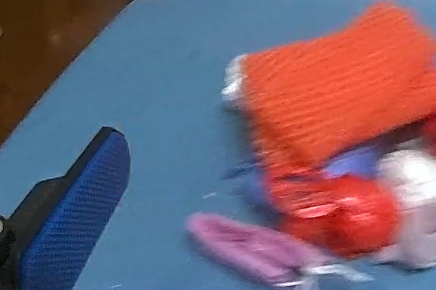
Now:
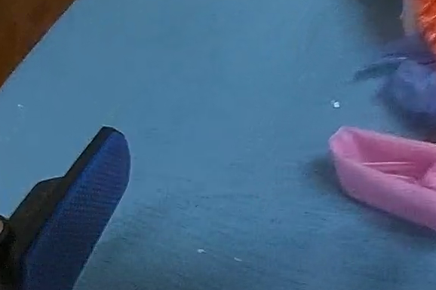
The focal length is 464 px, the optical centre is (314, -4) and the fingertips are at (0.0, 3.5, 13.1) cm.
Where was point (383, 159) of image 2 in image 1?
[223, 235]
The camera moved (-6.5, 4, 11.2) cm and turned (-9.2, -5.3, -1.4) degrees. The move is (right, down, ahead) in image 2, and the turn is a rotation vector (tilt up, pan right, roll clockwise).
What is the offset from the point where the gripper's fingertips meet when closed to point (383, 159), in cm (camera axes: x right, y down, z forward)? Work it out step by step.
Same point in image 1: (223, 235)
Lens distortion: too large to triangulate
Depth ≈ 17.9 cm
Right of the camera ≈ 2.8 cm
Down from the camera ≈ 6.6 cm
From the fingertips = (right, down, depth) - fingertips = (2.8, 6.6, 17.9) - (0.0, 3.5, 13.1) = (2.8, 3.1, 4.8) cm
Is that point where the fingertips would close? no
